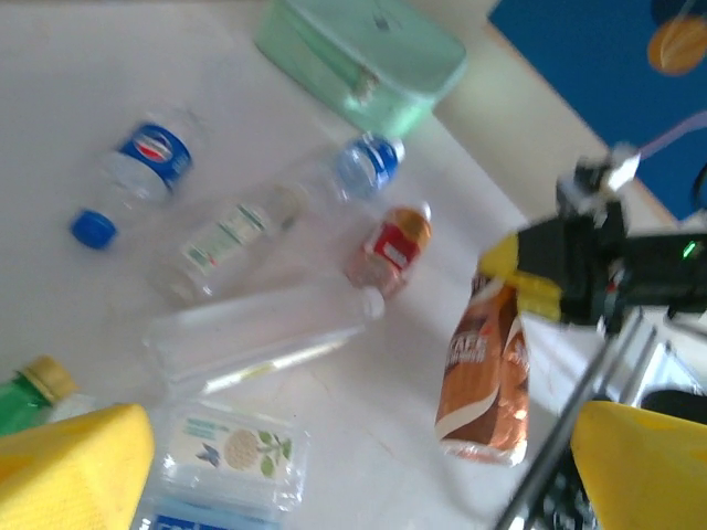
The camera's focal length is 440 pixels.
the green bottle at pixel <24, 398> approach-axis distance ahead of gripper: 0.126 metres
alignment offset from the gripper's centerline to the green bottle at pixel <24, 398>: 0.199 metres to the left; 0.111 metres down
